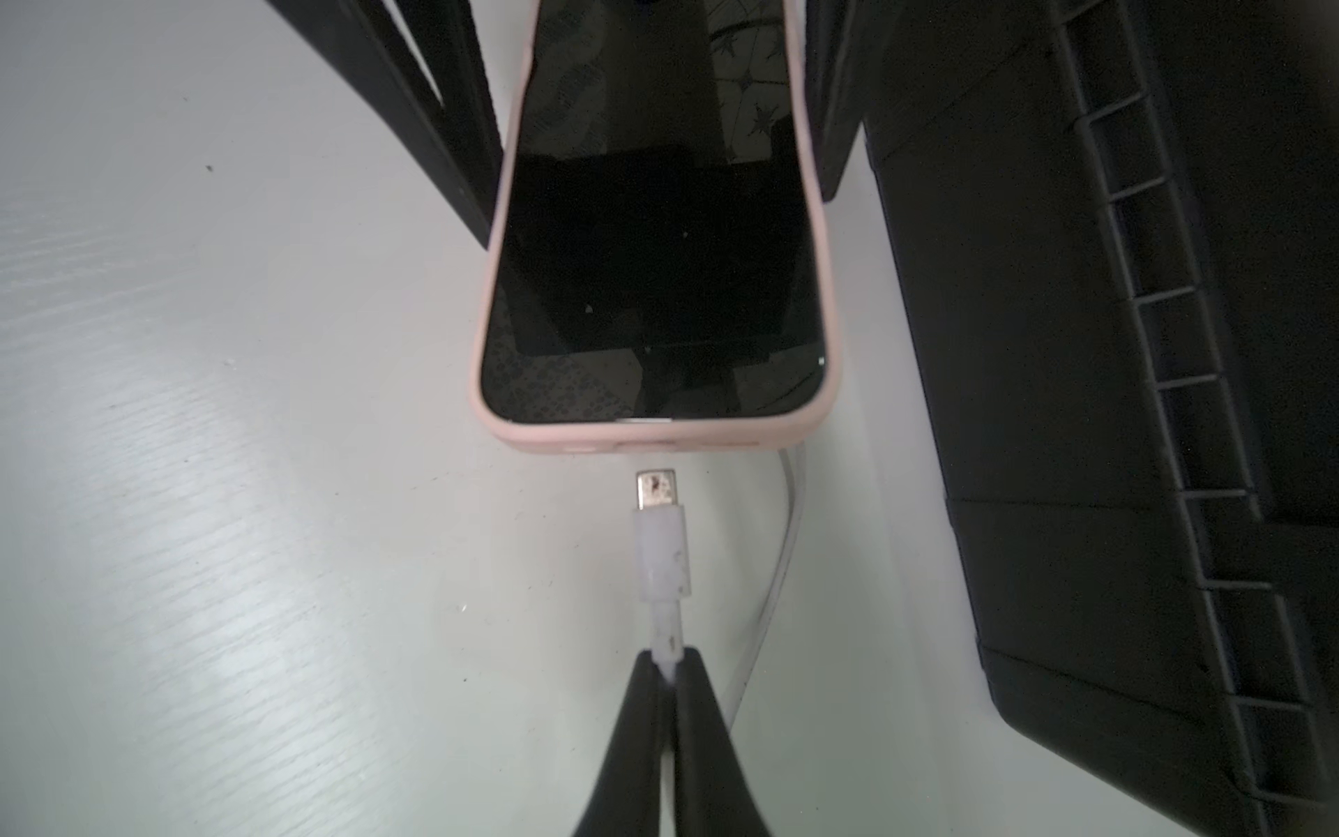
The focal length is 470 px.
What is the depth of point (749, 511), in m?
0.213
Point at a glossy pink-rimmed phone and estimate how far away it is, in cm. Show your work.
Pixel: (652, 276)
Opposite edges: (493, 226), (825, 226)
Size in pixels = 825 − 493 = 332 px
Actual size ≈ 6.7 cm
Distance from the camera = focal length × actual size ÷ size in pixels = 470 × 6.7 ÷ 332 = 9.5 cm
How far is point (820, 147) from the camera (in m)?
0.094
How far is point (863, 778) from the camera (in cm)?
21.6
